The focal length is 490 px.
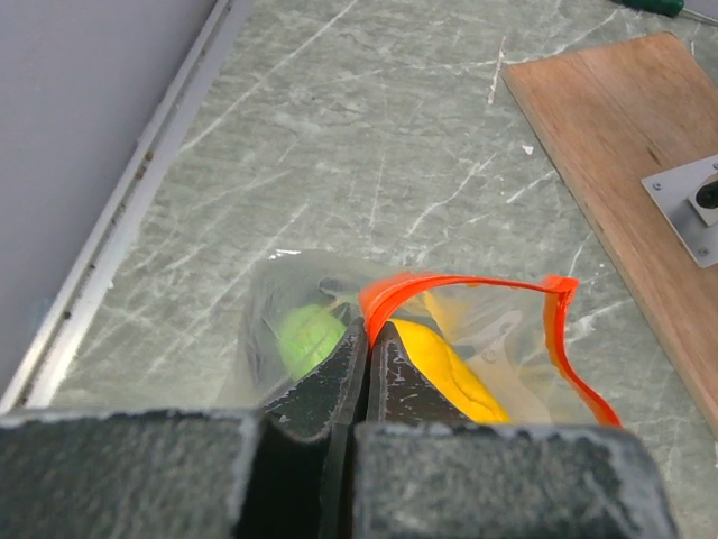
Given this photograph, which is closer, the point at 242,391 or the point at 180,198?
the point at 242,391

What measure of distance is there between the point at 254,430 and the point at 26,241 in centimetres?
44.0

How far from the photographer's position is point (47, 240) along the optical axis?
414 millimetres

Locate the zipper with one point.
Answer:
(406, 289)

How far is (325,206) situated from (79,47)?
232 mm

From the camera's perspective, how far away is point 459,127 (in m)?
0.480

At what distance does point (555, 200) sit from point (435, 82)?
177mm

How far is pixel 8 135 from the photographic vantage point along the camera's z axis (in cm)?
36.0

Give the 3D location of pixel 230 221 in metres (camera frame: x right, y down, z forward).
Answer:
(-0.111, -0.041, 0.432)

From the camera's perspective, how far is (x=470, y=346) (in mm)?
391

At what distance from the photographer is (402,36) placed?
53.0cm

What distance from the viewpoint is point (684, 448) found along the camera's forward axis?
14.00 inches

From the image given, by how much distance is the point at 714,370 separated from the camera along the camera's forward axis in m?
0.369

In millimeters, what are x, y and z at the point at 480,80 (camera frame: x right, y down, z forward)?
(130, -201, 506)

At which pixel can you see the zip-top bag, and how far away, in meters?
(272, 297), 0.404 meters

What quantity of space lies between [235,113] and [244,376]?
257 mm

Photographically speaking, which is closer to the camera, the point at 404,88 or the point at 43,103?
the point at 43,103

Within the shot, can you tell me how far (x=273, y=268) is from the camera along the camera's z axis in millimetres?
414

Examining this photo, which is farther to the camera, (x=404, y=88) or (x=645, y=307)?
(x=404, y=88)
